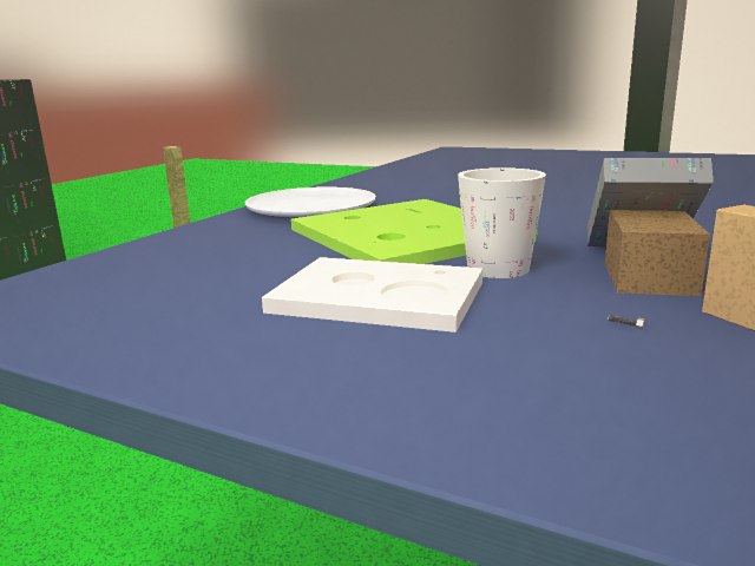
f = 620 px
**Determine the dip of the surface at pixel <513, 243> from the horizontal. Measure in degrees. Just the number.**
83

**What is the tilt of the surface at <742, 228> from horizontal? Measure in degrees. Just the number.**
90

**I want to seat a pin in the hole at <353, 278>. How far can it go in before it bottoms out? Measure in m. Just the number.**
0.006

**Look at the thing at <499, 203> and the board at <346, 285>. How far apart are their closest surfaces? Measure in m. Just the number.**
0.013

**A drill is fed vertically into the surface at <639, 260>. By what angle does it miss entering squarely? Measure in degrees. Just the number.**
90

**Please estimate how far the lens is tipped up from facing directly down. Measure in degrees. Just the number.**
71

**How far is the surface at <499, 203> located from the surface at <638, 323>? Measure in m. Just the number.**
0.137

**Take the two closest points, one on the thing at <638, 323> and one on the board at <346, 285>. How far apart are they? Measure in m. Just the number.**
0.091

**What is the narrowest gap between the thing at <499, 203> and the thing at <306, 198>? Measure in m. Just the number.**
0.219

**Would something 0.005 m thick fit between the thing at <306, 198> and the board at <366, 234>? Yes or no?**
yes

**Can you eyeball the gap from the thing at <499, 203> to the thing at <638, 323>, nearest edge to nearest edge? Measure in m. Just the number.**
0.104

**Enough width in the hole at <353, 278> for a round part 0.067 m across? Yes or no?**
no

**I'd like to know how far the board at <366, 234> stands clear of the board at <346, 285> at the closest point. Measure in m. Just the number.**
0.006

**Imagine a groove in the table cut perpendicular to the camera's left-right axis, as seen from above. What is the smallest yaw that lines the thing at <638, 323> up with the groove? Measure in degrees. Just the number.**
54

